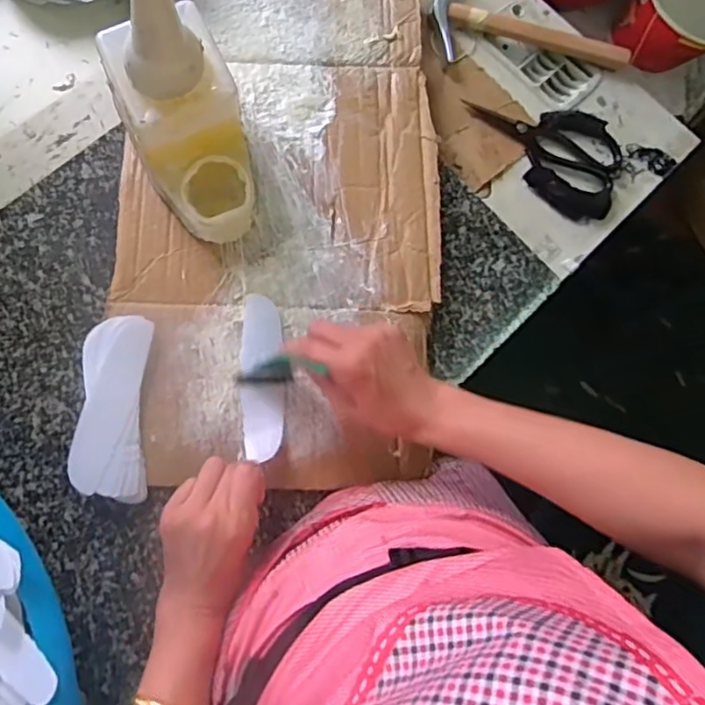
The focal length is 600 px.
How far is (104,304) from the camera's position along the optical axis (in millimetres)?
576

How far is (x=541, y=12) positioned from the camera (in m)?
0.738

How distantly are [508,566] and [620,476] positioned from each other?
136 mm

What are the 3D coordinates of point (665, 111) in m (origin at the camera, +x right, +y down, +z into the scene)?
(0.376, -0.303, 0.759)

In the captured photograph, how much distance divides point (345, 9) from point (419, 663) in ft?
2.077

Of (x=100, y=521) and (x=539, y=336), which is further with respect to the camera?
(x=539, y=336)

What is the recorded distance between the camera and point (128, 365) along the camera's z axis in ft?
1.830

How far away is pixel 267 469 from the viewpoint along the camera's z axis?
590mm

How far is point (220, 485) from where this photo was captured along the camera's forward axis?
0.496 metres

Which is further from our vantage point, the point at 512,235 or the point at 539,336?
the point at 539,336

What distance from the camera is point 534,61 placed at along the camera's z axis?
2.407 feet

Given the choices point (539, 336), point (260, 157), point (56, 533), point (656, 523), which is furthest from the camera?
point (539, 336)

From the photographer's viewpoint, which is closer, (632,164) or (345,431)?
(345,431)

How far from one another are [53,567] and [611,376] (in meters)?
1.330

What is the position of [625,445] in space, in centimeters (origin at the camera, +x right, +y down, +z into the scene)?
(17.8, 5.4, 46.3)

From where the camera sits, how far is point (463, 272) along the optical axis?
0.661 m

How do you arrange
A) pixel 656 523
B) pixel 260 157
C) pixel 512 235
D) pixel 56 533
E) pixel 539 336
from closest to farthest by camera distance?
pixel 656 523
pixel 56 533
pixel 260 157
pixel 512 235
pixel 539 336

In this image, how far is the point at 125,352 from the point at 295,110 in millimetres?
321

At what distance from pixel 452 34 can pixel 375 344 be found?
1.464ft

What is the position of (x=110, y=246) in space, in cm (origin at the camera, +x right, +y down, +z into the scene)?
(-25.5, -11.1, 58.2)

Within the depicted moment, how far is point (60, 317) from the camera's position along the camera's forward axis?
1.866ft

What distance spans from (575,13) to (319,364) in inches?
24.69

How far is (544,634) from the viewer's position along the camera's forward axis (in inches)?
11.35
